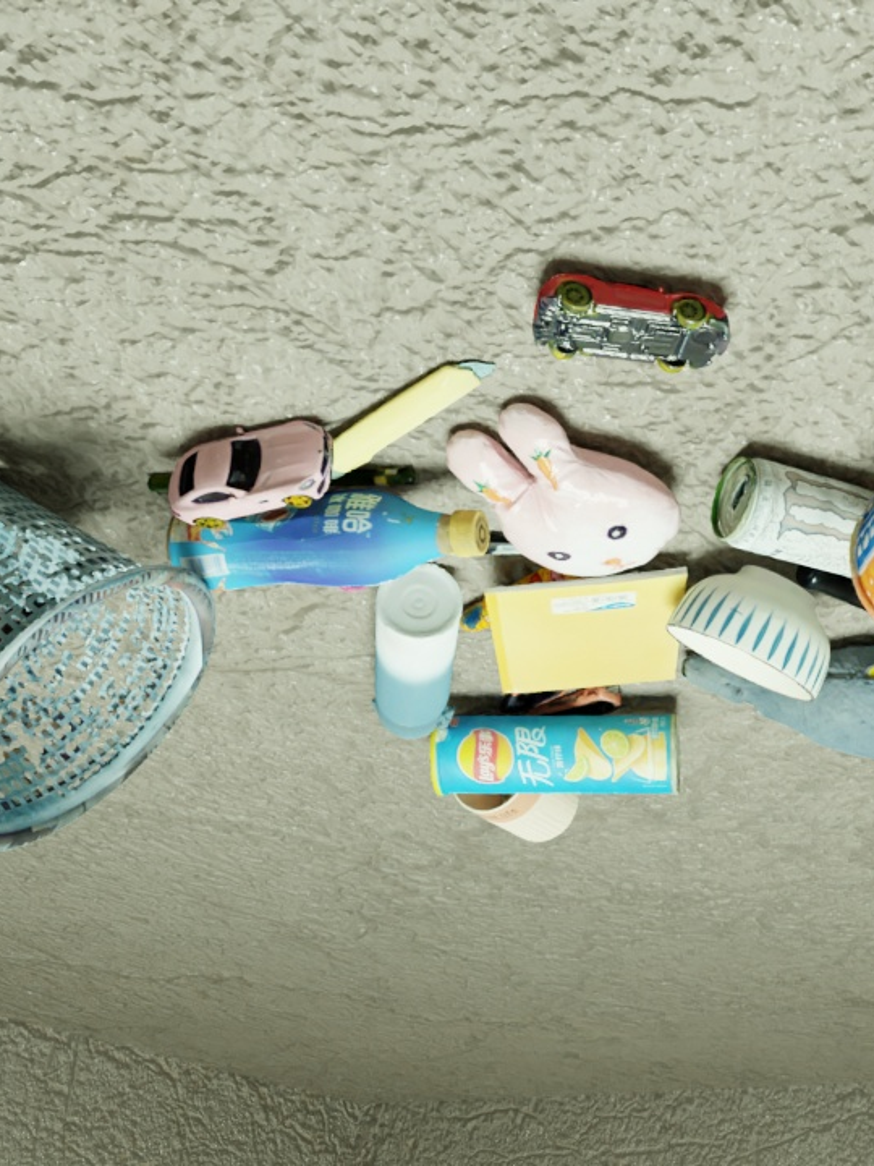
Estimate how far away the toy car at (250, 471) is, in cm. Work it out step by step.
Opposite edges: (168, 489), (332, 455)
True span parallel to the image plane ≈ 10.6 cm
Span in the image = √((332 - 168)² + (489 - 455)²) = 167 px
Focal length ≈ 1490 px
Depth = focal length · true span / span in the image = 1490 · 10.6 / 167 = 94.6 cm
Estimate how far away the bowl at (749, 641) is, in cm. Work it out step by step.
Opposite edges: (686, 592), (829, 664)
True span parallel to the image plane ≈ 11.3 cm
Span in the image = √((829 - 686)² + (664 - 592)²) = 160 px
Depth = focal length · true span / span in the image = 1490 · 11.3 / 160 = 105.2 cm
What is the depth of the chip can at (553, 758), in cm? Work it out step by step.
Opposite edges: (430, 756), (676, 753)
True span parallel to the image plane ≈ 21.2 cm
Span in the image = √((676 - 430)² + (756 - 753)²) = 246 px
Depth = focal length · true span / span in the image = 1490 · 21.2 / 246 = 128.4 cm
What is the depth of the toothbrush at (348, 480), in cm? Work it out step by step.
Opposite edges: (146, 481), (419, 475)
True span parallel to the image plane ≈ 18.2 cm
Span in the image = √((419 - 146)² + (481 - 475)²) = 273 px
Depth = focal length · true span / span in the image = 1490 · 18.2 / 273 = 99.3 cm
